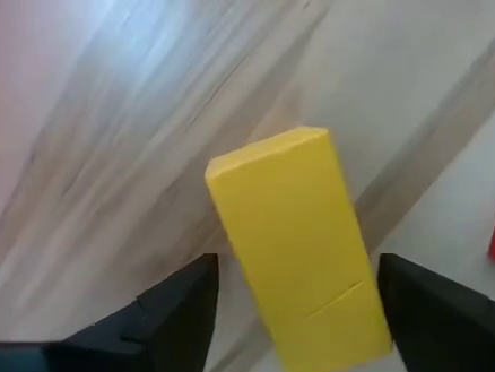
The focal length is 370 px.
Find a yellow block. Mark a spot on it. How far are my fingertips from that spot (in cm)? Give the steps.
Where the fingertips would meet: at (295, 271), depth ≈ 11.0 cm
Yellow block: at (298, 251), depth ≈ 8.2 cm
Forward = object depth - fingertip depth = 8.2 - 11.0 = -2.8 cm
Right of the fingertips ≈ -0.2 cm
Down from the fingertips ≈ -0.9 cm
Total distance = √(forward² + right² + down²) = √((-2.8)² + (-0.2)² + (-0.9)²) = 2.9 cm
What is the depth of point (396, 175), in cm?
11.2
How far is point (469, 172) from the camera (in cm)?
11.4
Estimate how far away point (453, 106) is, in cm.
10.8
